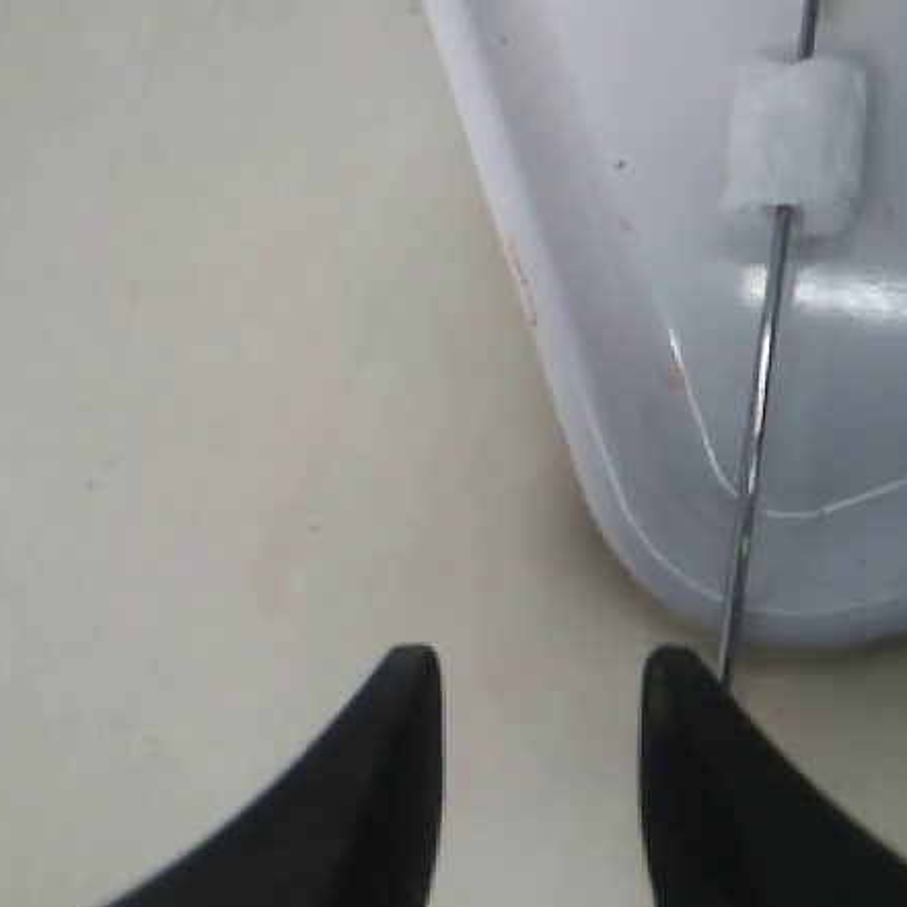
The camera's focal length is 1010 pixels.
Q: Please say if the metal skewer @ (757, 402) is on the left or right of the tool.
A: right
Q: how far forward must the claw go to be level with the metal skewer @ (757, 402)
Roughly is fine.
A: 51mm
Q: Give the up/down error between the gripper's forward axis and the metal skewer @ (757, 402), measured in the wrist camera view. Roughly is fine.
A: up: 23mm
